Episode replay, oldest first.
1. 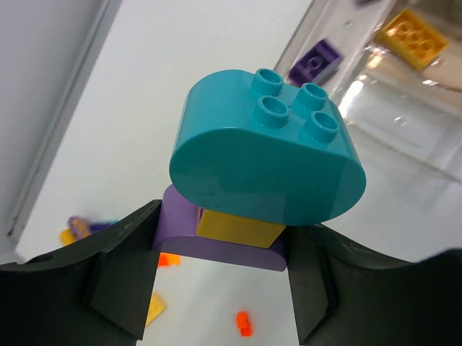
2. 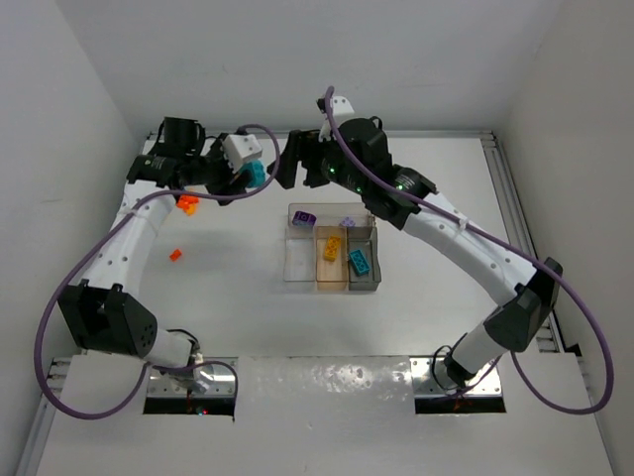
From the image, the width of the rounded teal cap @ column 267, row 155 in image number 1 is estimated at 5.4 centimeters.
